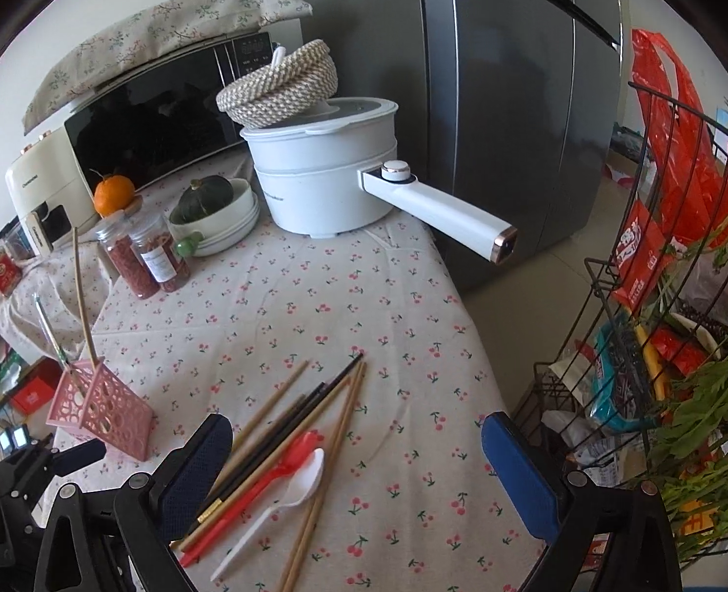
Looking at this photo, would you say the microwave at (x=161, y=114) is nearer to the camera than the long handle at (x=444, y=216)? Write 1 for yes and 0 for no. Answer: 0
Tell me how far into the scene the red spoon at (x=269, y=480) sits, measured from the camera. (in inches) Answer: 8.2 inches
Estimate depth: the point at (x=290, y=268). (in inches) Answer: 16.0 inches
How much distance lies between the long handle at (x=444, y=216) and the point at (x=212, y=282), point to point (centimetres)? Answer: 32.9 centimetres
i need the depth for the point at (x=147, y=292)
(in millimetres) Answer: 395 millimetres
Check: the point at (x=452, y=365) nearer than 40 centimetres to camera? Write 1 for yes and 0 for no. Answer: 1
